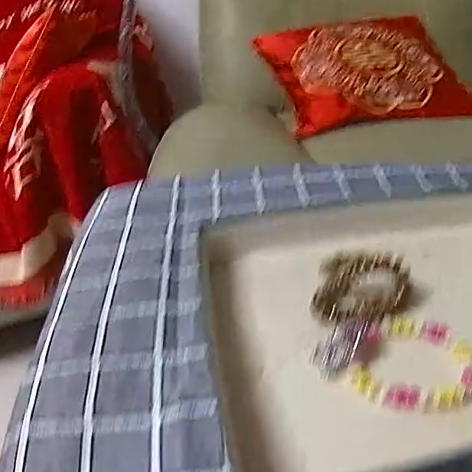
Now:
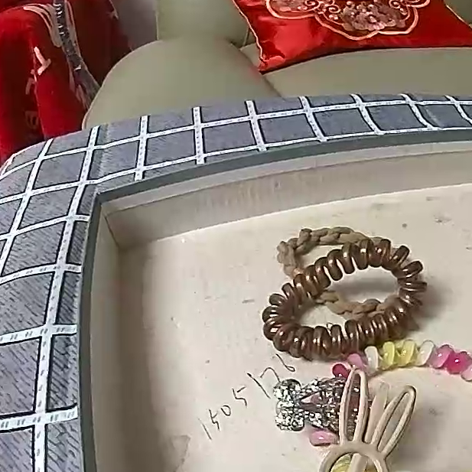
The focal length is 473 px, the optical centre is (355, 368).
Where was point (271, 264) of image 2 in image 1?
[313, 274]
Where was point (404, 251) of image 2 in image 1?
[402, 263]
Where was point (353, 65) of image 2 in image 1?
[375, 136]
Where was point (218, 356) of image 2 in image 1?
[281, 327]
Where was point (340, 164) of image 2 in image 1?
[361, 213]
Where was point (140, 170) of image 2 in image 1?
[216, 211]
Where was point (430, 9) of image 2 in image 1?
[443, 83]
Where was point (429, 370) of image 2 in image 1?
[414, 337]
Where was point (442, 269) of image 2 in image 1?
[427, 281]
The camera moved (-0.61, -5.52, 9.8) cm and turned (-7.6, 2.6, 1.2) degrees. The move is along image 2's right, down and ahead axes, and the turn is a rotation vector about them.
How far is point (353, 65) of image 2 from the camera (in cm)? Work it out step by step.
Same point in image 1: (375, 136)
Lens distortion: too large to triangulate
Depth by eye ≈ 59.5 cm
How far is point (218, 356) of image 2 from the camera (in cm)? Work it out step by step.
Same point in image 1: (281, 327)
Lens distortion: small
Corrected for the turn = (281, 327) rotated by (7.6, -2.6, -1.2) degrees = (256, 264)
Parallax in y = 264 - 356 = -92 px
Pixels from centre = 264 - 368 = -104 px
Depth = (focal length × move down - pixels from centre × move ahead) / parallax = (473 × (-5.52) - (-104) × 9.8) / (-92) = (-2610.96 - (-1019.2)) / (-92) = -1591.76 / (-92) = 17.3 cm
